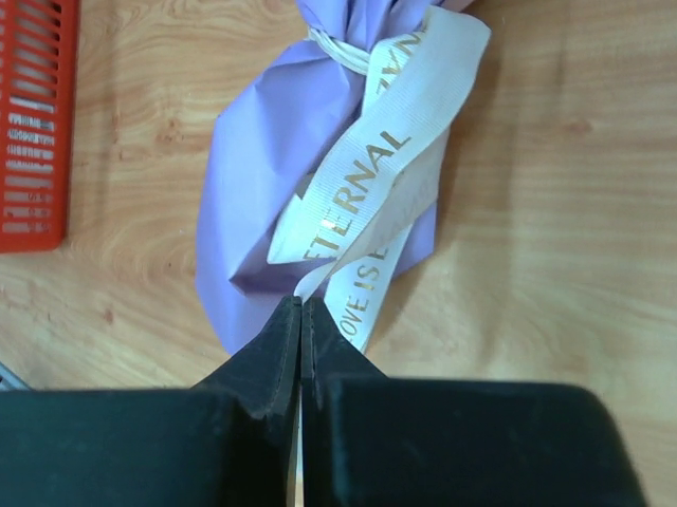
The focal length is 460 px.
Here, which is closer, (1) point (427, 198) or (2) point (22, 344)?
(1) point (427, 198)

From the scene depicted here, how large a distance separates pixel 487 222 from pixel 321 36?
0.334ft

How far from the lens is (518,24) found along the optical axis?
193mm

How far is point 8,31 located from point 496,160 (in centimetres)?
44.1

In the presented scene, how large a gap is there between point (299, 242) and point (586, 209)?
0.109 meters

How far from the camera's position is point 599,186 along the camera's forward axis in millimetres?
175

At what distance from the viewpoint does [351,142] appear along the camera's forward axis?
0.152 metres

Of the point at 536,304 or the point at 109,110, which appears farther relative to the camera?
the point at 109,110

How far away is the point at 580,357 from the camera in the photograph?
0.578 ft

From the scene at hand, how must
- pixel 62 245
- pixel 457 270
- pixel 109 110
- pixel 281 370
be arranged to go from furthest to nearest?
1. pixel 62 245
2. pixel 109 110
3. pixel 457 270
4. pixel 281 370

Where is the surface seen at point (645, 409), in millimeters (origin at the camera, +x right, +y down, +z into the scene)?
(105, 54, 164)

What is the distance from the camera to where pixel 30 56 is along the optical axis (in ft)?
1.311

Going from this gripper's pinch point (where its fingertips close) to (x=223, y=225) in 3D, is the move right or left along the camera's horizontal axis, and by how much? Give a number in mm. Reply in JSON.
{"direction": "left", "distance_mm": 31}

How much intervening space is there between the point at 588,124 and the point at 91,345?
1.354 ft

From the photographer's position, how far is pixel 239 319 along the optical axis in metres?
0.201

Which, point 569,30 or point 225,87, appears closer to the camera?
point 569,30

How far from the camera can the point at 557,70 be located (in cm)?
18.4

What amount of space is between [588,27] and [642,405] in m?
0.139

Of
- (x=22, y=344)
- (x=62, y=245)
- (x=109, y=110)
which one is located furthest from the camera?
(x=22, y=344)

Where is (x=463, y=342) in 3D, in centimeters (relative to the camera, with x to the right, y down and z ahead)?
(5.4, 3.9, 20.1)

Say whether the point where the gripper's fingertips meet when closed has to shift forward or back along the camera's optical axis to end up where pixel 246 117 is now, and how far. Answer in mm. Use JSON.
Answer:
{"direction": "forward", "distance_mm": 31}

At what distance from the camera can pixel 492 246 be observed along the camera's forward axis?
19.6 centimetres

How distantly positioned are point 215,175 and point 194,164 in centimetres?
14.0

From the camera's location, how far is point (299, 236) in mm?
152

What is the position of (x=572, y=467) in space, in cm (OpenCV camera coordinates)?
(1.6, 1.4, 3.2)

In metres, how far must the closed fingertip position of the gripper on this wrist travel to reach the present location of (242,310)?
0.056

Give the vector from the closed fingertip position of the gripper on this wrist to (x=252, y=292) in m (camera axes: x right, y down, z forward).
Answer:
(-0.019, -0.001, 0.041)
